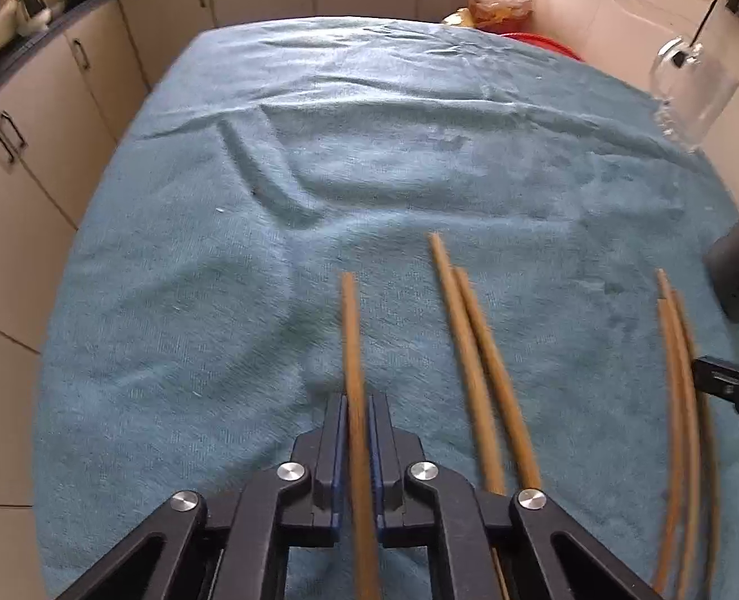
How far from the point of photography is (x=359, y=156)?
0.610 ft

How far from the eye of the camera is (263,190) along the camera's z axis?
6.68 inches

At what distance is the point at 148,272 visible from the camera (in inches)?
5.65

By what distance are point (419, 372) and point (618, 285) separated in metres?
0.14

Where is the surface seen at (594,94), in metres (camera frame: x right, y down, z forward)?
(0.263, -0.241, 0.285)

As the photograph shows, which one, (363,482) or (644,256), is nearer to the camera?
(363,482)

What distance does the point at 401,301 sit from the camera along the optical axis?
148mm

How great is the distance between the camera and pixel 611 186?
0.673 feet

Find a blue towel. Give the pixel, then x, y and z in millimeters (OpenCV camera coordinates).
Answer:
(203,277), at (-75, -11, 145)

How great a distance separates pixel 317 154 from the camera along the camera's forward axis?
0.18 m

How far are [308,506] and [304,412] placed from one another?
0.198ft

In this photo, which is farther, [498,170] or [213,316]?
[498,170]

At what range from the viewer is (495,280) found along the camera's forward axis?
0.16 meters

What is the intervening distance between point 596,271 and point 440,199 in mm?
99

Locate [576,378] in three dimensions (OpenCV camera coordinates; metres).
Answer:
(0.098, 0.036, 0.139)

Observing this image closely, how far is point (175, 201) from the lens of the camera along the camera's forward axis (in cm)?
16.3

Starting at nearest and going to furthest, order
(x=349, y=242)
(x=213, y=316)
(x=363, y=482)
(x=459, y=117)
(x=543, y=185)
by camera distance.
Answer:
1. (x=363, y=482)
2. (x=213, y=316)
3. (x=349, y=242)
4. (x=543, y=185)
5. (x=459, y=117)

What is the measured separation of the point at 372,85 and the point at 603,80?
358 mm
